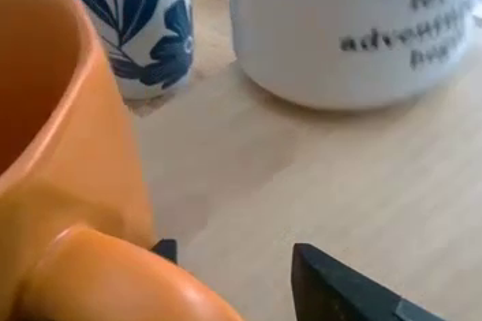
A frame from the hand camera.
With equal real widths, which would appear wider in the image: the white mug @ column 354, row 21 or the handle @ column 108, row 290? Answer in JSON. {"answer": "the handle"}
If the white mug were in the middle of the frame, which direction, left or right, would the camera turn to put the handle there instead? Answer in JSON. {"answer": "left"}
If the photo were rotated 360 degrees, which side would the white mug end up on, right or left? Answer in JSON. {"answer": "right"}
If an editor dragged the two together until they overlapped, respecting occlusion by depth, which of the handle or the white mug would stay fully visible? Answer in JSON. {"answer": "the handle"}
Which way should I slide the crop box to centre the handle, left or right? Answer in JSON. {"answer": "left"}
